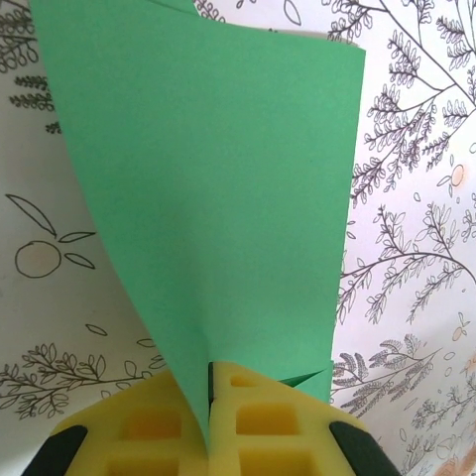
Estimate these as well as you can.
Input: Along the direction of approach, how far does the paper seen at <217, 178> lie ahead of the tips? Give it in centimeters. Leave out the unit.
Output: 1.9
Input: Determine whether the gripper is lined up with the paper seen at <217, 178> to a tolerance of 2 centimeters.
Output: No.
